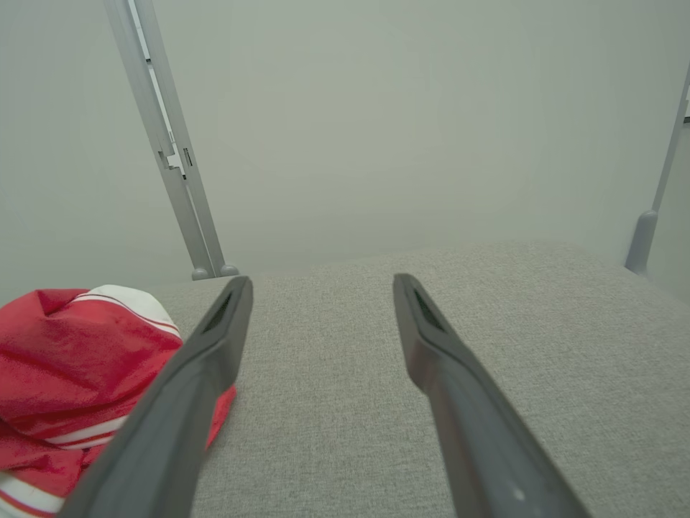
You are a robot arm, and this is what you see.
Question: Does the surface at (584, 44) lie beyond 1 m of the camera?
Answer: No.

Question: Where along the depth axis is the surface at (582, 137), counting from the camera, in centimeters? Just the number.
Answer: 72.8

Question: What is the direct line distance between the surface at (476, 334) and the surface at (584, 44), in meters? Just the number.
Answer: 0.638

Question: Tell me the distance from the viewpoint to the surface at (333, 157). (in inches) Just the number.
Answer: 27.6

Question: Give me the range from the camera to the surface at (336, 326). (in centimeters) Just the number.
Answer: 34.2

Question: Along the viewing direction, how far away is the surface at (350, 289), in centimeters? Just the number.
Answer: 40.4

